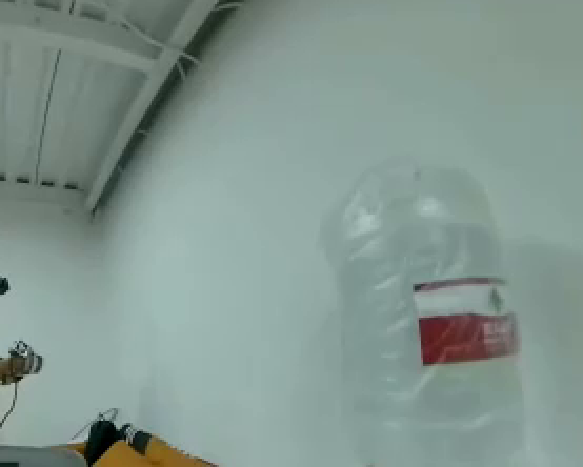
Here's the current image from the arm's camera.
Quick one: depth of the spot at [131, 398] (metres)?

~1.713 metres

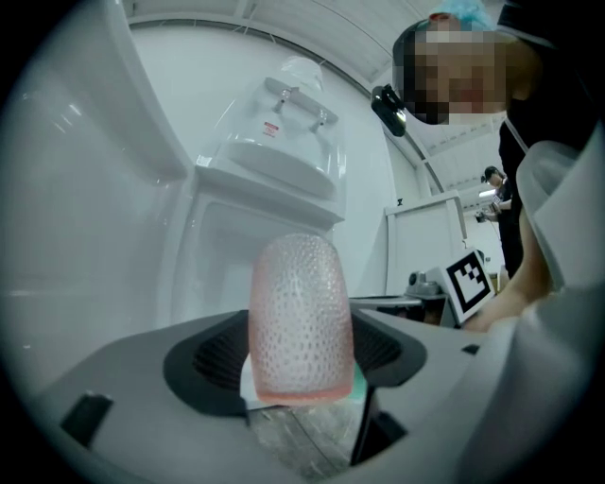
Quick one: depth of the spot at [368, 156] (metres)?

~0.993 metres

